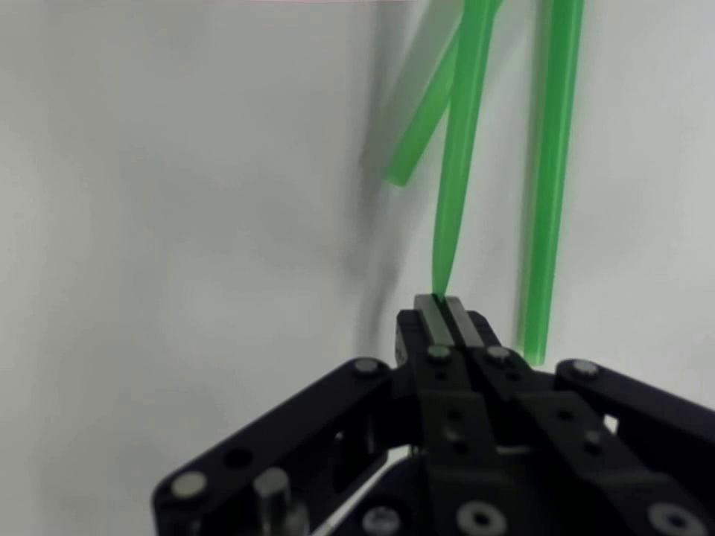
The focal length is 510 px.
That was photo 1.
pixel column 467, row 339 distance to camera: 0.137 m
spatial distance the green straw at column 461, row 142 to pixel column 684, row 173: 0.073 m
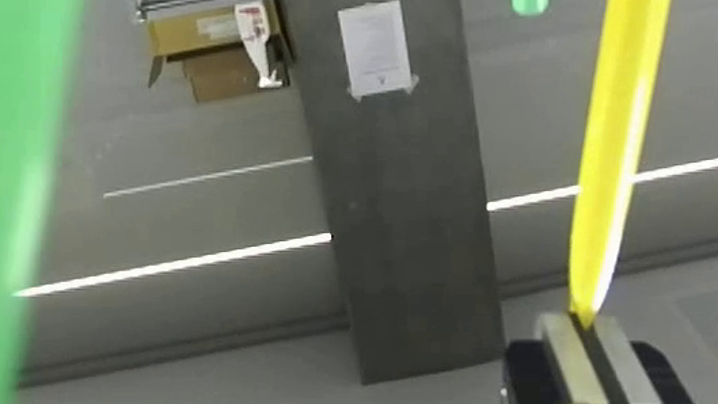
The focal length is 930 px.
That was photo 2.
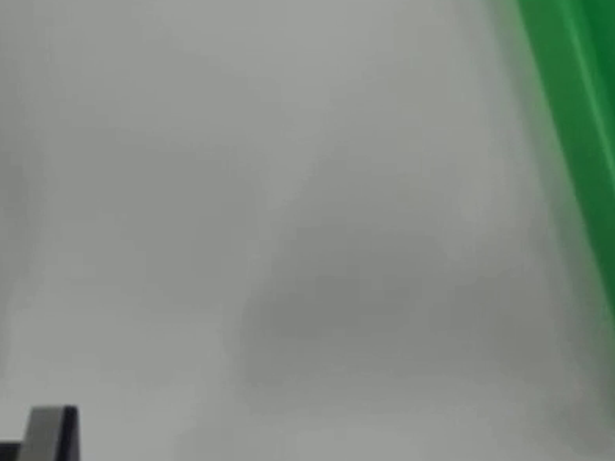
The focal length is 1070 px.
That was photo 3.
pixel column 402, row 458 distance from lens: 0.174 m
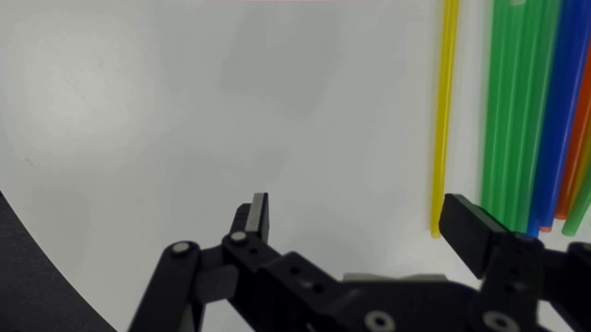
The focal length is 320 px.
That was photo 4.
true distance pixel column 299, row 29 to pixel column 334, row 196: 0.136 m
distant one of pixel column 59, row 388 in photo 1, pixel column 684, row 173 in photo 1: pixel column 59, row 388 in photo 1
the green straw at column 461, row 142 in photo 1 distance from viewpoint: 0.155 m
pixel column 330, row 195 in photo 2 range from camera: 3.271 m
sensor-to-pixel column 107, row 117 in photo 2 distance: 3.569 m
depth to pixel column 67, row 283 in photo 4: 1.858 m
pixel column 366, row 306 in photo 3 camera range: 0.165 m
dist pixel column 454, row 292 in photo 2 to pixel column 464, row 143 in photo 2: 0.578 m
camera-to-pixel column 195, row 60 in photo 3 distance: 0.152 m
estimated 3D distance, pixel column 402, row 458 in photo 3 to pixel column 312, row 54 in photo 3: 0.066 m
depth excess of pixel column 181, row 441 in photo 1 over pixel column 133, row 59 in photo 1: 0.082 m
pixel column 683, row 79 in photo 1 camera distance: 0.152 m
